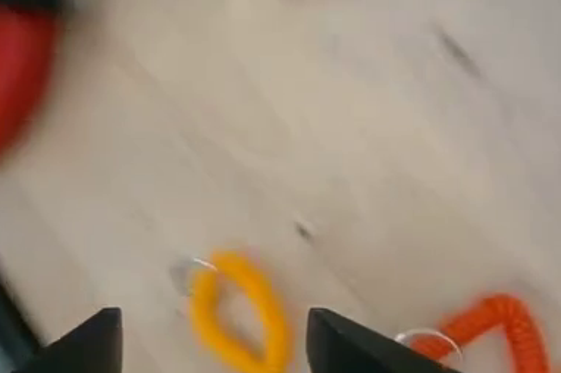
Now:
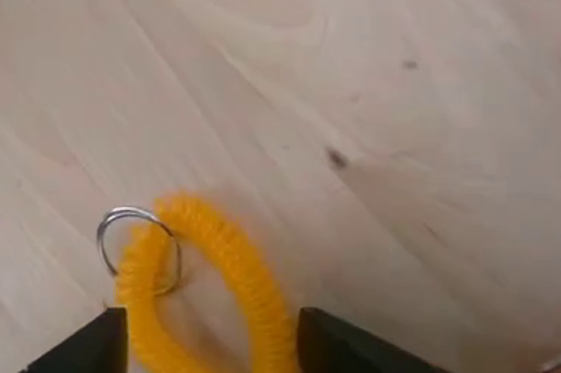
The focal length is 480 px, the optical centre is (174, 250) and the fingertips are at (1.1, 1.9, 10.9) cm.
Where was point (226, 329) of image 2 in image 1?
[250, 325]
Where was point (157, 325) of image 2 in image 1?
[211, 323]
